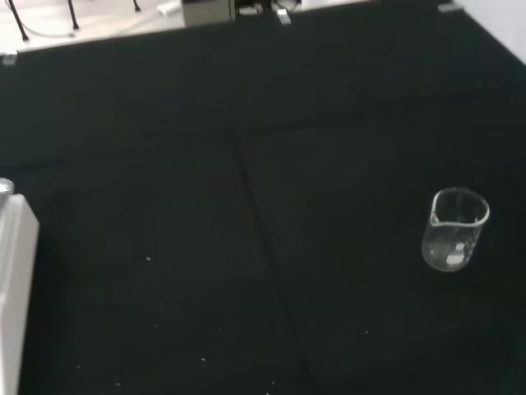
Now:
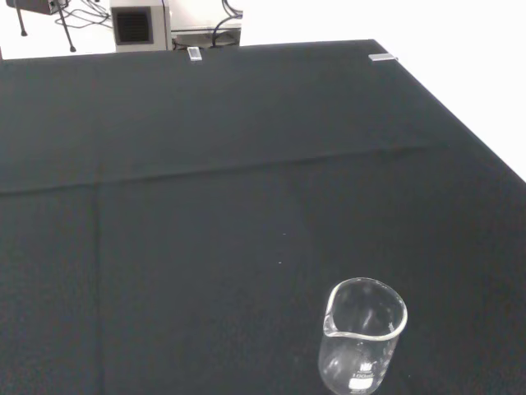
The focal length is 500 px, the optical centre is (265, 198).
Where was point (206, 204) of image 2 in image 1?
[319, 145]
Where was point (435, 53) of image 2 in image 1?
[499, 2]
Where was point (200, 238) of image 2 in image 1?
[320, 170]
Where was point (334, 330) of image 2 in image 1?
[438, 222]
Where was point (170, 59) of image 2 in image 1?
[263, 25]
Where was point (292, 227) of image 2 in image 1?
[389, 159]
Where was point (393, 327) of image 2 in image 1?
[478, 220]
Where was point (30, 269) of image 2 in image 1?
[205, 197]
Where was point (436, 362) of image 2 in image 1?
[508, 248]
